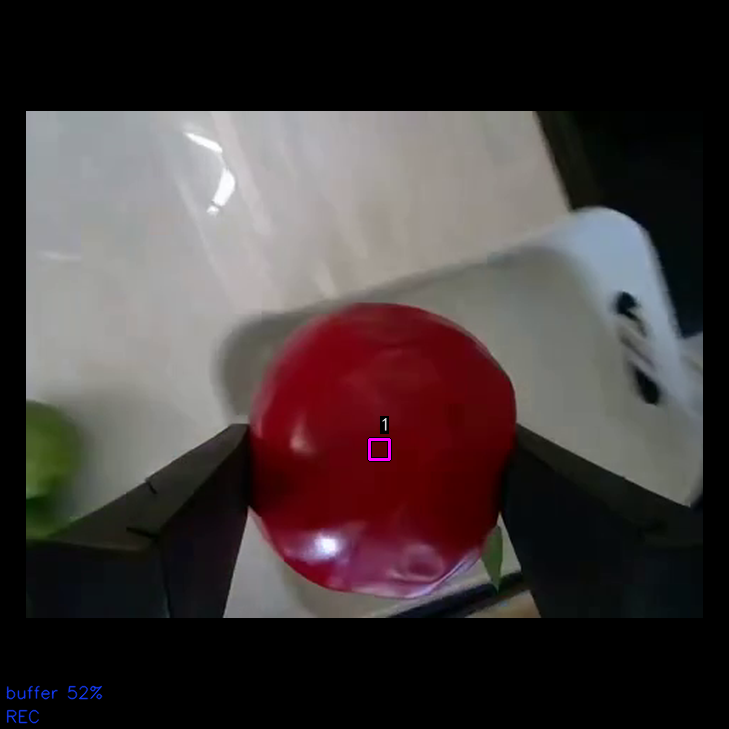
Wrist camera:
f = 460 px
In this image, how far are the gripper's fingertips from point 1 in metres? 0.024
